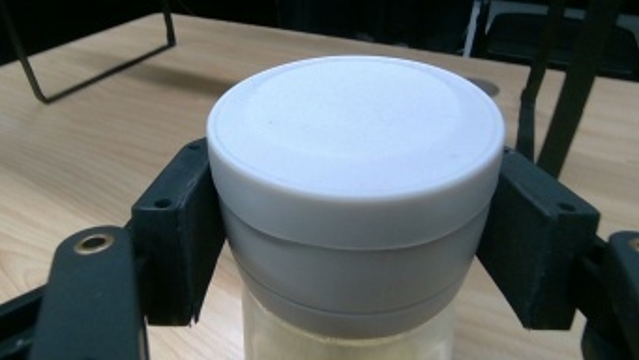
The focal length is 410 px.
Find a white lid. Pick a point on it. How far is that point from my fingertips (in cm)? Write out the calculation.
Where the fingertips would meet: at (341, 158), depth: about 11.2 cm
White lid: at (356, 139), depth: about 7.2 cm
Forward = object depth - fingertip depth = 7.2 - 11.2 = -4.0 cm
Right of the fingertips: about 0.0 cm
Down from the fingertips: about -0.6 cm
Straight-line distance = sqrt(forward^2 + right^2 + down^2) = sqrt((-4.0)^2 + 0.0^2 + (-0.6)^2) = 4.0 cm
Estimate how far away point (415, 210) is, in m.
0.063
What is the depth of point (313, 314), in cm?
7.4
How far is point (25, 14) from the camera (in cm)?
114.3
